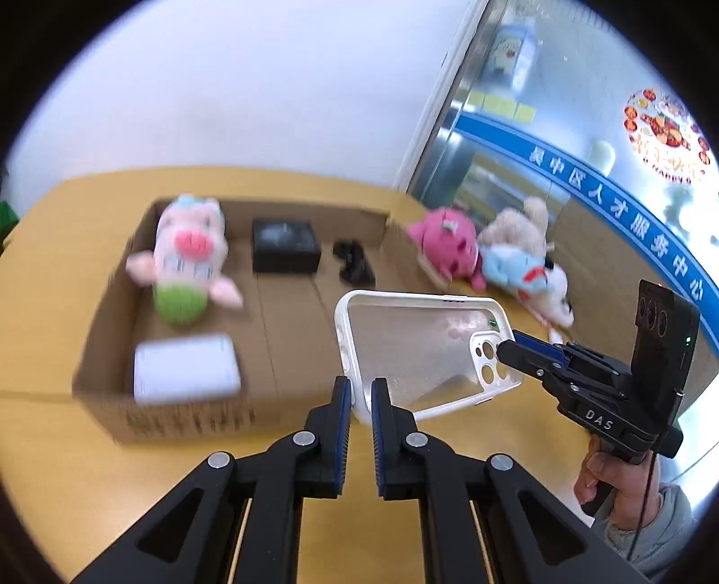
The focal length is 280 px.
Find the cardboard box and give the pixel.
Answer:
(108, 404)

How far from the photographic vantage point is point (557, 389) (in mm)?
151

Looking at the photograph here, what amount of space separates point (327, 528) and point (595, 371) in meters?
0.27

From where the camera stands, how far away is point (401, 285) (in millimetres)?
496

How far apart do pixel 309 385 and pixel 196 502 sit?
24.0 cm

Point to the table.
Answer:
[59, 324]

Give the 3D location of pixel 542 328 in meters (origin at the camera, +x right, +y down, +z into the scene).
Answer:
(0.456, 0.043, 0.590)

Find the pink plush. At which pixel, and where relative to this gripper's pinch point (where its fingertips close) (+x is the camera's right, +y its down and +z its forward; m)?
[447, 245], offset (0.179, -0.170, 0.411)

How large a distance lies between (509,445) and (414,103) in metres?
1.08

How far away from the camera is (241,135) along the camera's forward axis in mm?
684

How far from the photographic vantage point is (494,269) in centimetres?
57.6

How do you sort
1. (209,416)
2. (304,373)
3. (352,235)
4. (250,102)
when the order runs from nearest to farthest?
(209,416), (304,373), (352,235), (250,102)

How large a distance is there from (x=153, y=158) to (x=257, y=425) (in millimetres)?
890

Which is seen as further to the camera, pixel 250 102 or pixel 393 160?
pixel 393 160

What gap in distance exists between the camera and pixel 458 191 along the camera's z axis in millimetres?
945

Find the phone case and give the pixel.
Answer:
[427, 346]

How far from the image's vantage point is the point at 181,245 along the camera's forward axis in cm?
23.8

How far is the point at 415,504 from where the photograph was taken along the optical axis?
22.2 centimetres

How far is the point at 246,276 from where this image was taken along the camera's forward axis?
0.38 meters

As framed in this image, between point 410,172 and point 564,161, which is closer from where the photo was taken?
point 564,161

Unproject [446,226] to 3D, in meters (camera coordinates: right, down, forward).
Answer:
(0.175, -0.174, 0.532)
